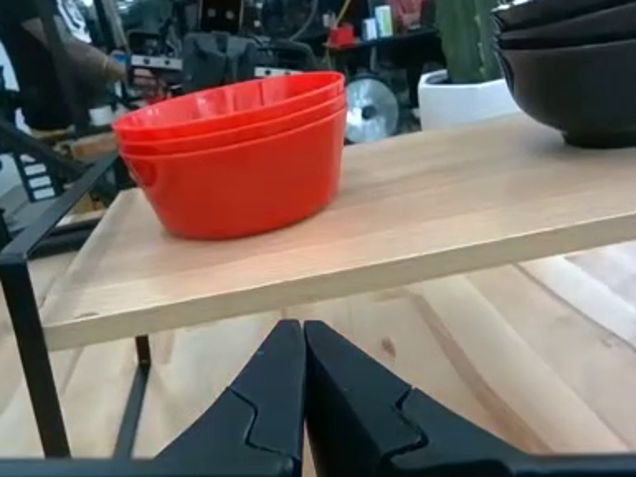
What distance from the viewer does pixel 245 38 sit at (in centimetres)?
54.2

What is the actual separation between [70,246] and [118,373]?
1.161 feet

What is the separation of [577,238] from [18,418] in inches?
15.41

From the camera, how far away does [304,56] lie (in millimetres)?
563

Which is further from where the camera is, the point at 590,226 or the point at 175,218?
the point at 175,218

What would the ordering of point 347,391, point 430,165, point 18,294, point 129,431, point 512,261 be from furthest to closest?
point 129,431
point 430,165
point 512,261
point 18,294
point 347,391

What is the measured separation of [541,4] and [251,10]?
0.395 metres

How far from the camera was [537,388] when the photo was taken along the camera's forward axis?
13.62 inches

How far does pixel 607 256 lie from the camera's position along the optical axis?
486 millimetres

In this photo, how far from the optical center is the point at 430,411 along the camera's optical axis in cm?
7.0

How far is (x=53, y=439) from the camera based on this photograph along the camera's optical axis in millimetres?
214

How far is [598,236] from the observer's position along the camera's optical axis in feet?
0.716

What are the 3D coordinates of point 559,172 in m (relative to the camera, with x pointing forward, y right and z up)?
(0.272, 0.115, 0.031)

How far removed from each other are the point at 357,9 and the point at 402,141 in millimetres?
3957

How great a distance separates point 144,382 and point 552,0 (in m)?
0.358

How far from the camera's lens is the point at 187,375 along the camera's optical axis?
0.410 m

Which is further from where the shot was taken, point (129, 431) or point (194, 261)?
point (129, 431)

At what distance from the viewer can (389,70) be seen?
4044 mm

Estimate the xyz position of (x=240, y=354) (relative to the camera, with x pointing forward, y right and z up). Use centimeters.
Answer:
(42.7, -6.3, -9.3)

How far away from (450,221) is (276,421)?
185 mm

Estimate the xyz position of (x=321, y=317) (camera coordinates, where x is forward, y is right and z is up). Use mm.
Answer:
(464, 2, -68)

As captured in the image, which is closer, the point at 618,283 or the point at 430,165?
the point at 430,165

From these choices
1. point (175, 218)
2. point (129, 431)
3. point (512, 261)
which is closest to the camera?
point (512, 261)
